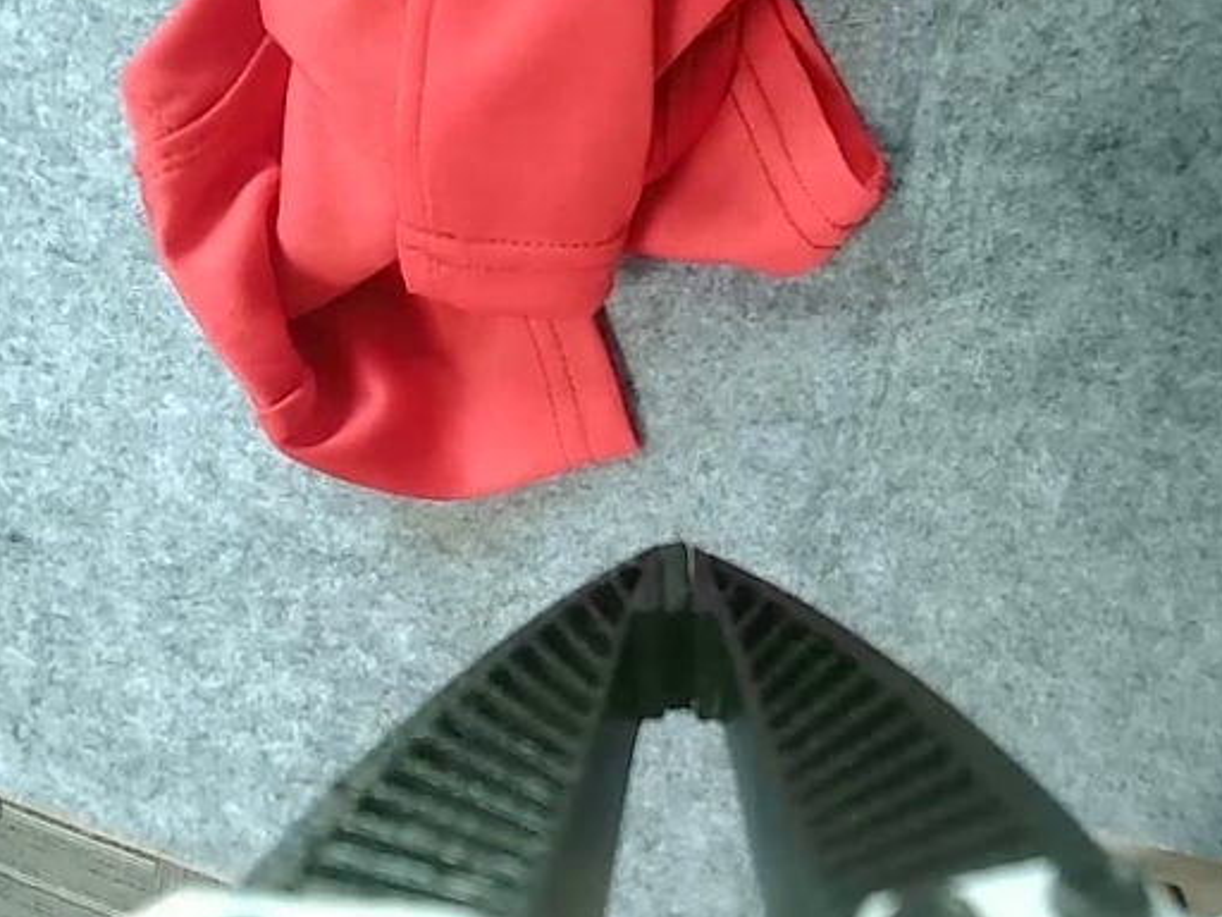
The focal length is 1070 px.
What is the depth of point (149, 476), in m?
0.293
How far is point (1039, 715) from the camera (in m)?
0.249
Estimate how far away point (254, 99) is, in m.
0.235
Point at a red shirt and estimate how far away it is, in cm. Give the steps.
Position in the image: (473, 106)
Edge pixels: (132, 158), (884, 158)
Size in the image = 884 − 132 = 752 px
Real size ≈ 15.7 cm
Distance from the camera = focal length × real size ÷ size in the image = 1070 × 15.7 ÷ 752 = 22.3 cm
